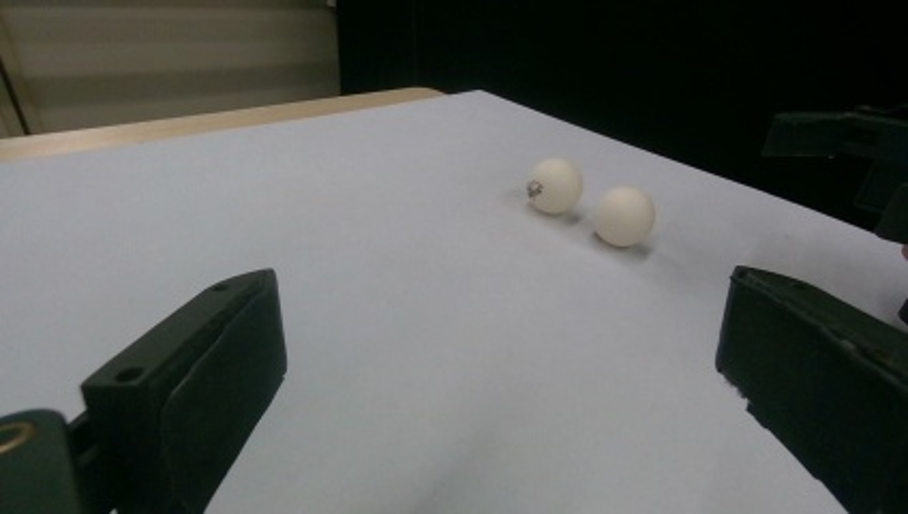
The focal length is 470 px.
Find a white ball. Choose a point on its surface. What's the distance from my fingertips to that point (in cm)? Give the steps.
Where the fingertips would meet: pixel (493, 288), depth ≈ 11.4 cm
White ball: pixel (555, 180), depth ≈ 32.0 cm
Ahead = object depth - fingertip depth = 32.0 - 11.4 = 20.6 cm
Right of the fingertips ≈ 6.0 cm
Down from the fingertips ≈ -6.0 cm
Total distance = sqrt(ahead^2 + right^2 + down^2) = sqrt(20.6^2 + 6.0^2 + (-6.0)^2) = 22.3 cm
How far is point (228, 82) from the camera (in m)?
1.439
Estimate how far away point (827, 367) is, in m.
0.062
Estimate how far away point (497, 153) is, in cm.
42.9
